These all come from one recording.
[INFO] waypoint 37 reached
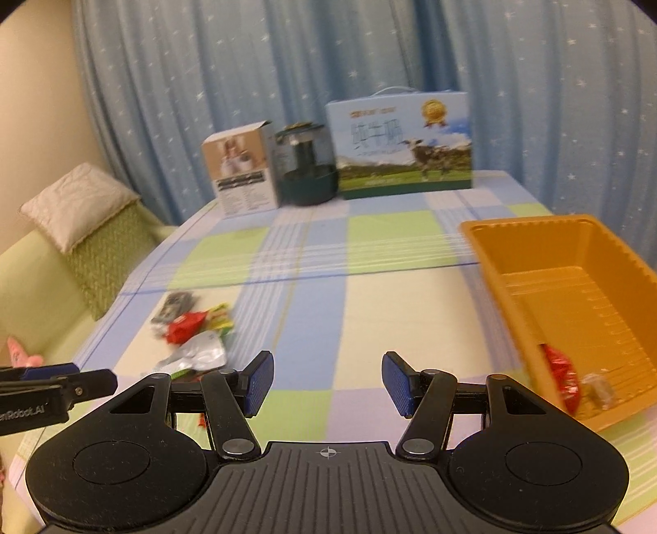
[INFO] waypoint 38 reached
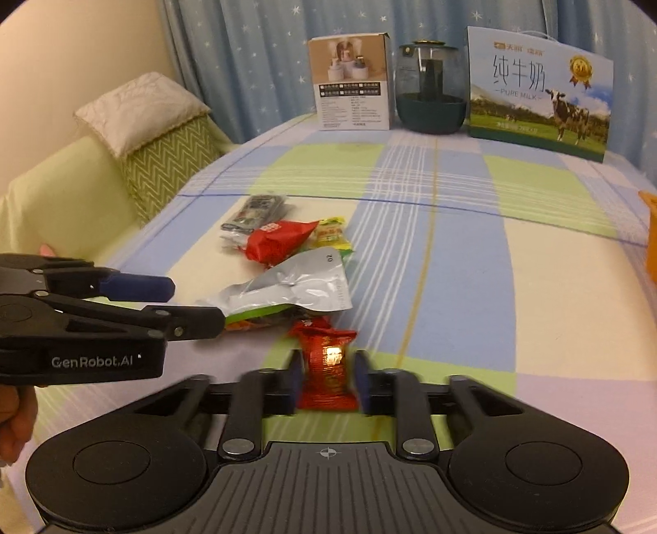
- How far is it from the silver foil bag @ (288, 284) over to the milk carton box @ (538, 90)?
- 510 millimeters.
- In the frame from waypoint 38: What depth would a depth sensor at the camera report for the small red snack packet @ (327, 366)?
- 140 millimeters.
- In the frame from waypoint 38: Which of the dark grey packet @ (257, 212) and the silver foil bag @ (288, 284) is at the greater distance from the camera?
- The dark grey packet.
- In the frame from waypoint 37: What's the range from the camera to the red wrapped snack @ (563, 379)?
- 179 millimeters.
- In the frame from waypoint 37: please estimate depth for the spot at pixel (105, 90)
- 988 millimeters.
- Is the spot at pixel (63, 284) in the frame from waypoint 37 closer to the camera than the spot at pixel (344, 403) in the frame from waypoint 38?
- No.
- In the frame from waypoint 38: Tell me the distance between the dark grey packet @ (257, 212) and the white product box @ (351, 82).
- 348 millimeters.
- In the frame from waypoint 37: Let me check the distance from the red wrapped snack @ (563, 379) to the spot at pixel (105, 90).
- 1805 millimeters.
